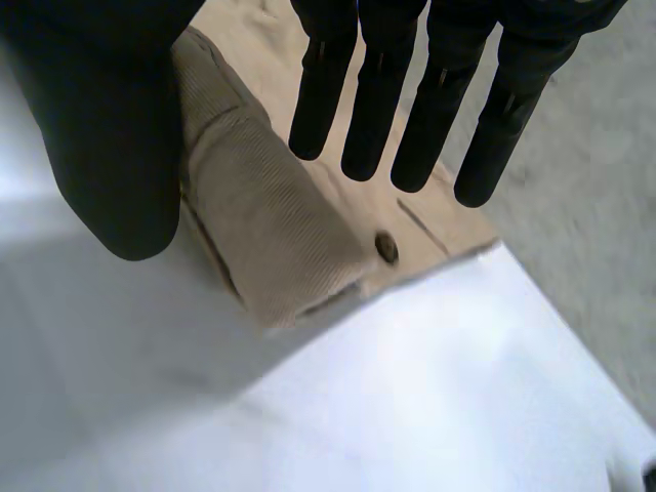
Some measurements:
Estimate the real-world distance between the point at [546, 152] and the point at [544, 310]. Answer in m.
0.199
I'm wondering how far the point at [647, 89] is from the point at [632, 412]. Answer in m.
0.386
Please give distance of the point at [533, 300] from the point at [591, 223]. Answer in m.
0.127
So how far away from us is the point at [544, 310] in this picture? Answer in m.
0.491
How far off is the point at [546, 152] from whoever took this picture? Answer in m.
0.510
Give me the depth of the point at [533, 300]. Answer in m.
0.476
